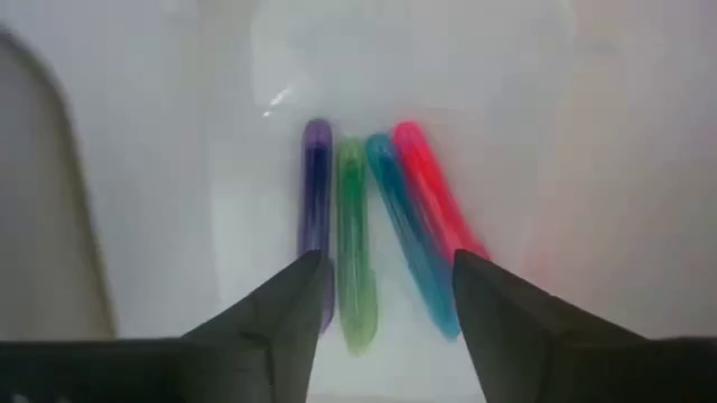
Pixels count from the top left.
The markers is at a depth of 13.3 cm.
To fit around the markers, the fingers should spread 1.1 cm.
